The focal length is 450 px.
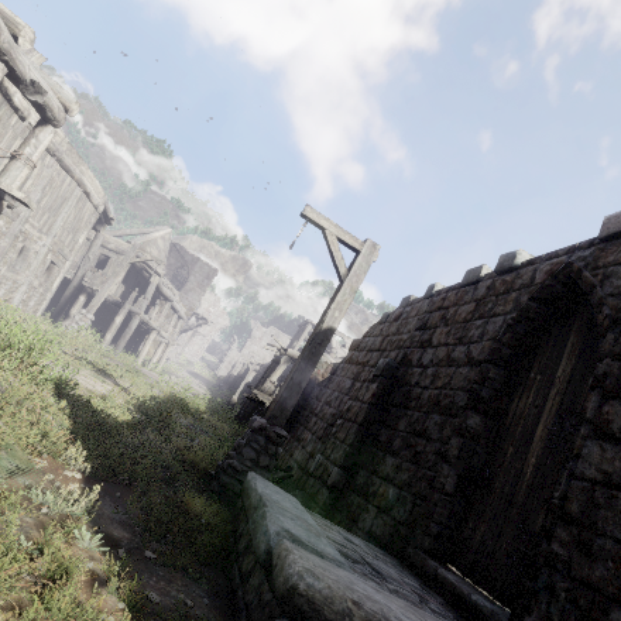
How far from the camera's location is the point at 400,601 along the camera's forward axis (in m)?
3.48

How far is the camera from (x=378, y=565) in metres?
4.82

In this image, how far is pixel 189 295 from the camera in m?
46.8

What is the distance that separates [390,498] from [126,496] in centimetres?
399

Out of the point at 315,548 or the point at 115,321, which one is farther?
the point at 115,321

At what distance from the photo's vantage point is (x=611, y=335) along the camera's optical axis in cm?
475

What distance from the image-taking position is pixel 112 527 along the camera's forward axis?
3904mm

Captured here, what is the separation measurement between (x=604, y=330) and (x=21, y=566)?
5.48 metres

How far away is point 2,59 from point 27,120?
5.34 meters

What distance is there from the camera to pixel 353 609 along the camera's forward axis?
2805 mm

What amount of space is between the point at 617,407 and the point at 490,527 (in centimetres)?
214

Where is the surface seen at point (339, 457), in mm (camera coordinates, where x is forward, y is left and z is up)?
(8792, -557, -2827)

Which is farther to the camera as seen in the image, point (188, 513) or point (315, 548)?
point (188, 513)

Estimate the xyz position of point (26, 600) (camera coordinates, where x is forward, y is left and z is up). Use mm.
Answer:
(2520, 1553, -1580)

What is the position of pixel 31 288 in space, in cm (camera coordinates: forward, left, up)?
(1739, 1074, 87)

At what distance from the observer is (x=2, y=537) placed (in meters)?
2.78

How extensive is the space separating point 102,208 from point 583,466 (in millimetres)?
20164

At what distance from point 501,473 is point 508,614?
158 centimetres

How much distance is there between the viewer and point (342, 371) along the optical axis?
12483mm

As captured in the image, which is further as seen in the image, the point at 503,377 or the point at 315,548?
the point at 503,377

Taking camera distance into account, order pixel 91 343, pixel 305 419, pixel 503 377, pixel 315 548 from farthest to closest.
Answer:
pixel 91 343 > pixel 305 419 > pixel 503 377 > pixel 315 548

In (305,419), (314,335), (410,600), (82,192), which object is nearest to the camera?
(410,600)

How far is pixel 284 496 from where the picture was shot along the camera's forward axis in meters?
5.39
